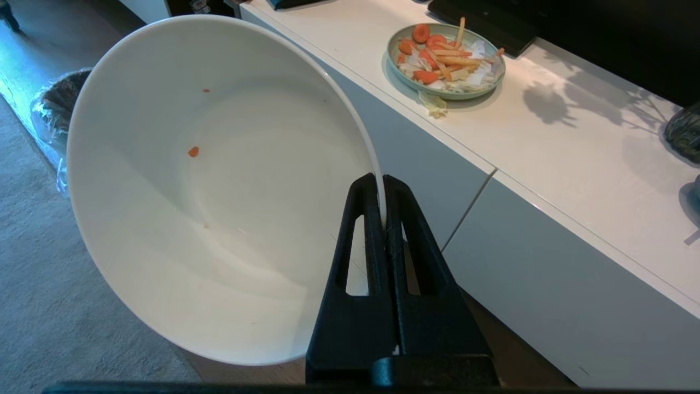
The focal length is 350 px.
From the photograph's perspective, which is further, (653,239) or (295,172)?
(653,239)

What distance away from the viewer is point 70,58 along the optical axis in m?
1.198

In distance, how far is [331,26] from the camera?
2.131 feet

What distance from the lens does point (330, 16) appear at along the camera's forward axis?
669mm

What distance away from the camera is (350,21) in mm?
664

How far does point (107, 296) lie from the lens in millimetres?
750

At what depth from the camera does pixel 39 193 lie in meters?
0.878

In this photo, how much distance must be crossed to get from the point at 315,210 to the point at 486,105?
46.7cm

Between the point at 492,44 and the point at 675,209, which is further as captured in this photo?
the point at 492,44

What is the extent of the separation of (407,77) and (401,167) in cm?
14.8

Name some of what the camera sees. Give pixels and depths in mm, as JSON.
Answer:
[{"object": "dish", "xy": [218, 185], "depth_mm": 187}]

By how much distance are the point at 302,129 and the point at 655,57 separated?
0.730 m

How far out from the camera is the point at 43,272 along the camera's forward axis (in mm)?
768

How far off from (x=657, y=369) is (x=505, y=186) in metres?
0.315

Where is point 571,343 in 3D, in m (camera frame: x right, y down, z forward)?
(0.354, 0.231, 0.557)

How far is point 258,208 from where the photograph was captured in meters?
0.191

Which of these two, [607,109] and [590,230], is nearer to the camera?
[590,230]

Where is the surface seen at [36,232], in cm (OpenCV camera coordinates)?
(-73.1, 7.8, 81.9)
